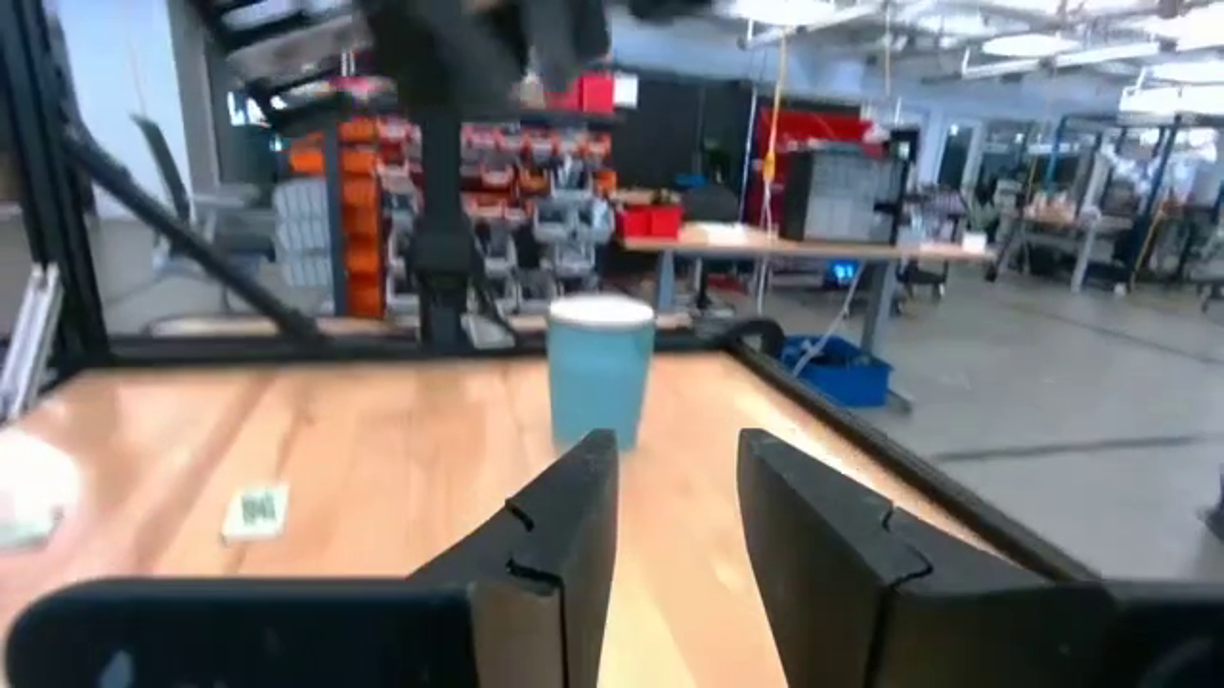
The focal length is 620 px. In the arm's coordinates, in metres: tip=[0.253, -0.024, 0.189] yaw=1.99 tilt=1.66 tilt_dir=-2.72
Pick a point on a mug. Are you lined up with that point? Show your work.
Mug: pixel (601, 367)
Spot straight below the gripper: below the picture
Error right in the picture ≈ -0.015 m
Error up in the picture ≈ 0.371 m
Picture right, in the arm's axes = (cos(yaw), sin(yaw)) = (cos(1.99), sin(1.99)) = (-0.407, 0.913)
Picture up, in the arm's axes = (-sin(yaw), cos(yaw)) = (-0.913, -0.407)
Move = error right * picture right + error up * picture up = -0.015 * (-0.407, 0.913) + 0.371 * (-0.913, -0.407) = (-0.333, -0.165) m
New position = tip + move = (0.253, -0.024) + (-0.333, -0.165) = (-0.080, -0.189) m
Length of the move = sqrt((-0.333)^2 + (-0.165)^2) = 0.372 m
Lined up (within 0.02 m)? 0.372 >= 0.02, so no
